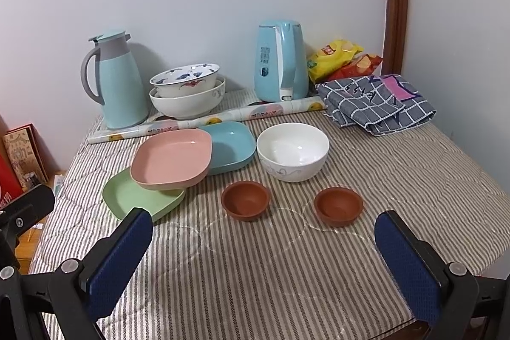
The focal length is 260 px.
(1) One statement says the green plate at (123,194) is right of the image centre; another says it is left. Which should be rejected, the first or the second?
Solution: The first.
(2) Does the green plate at (123,194) lie within pixel columns 0 to width / 2?
Solution: Yes.
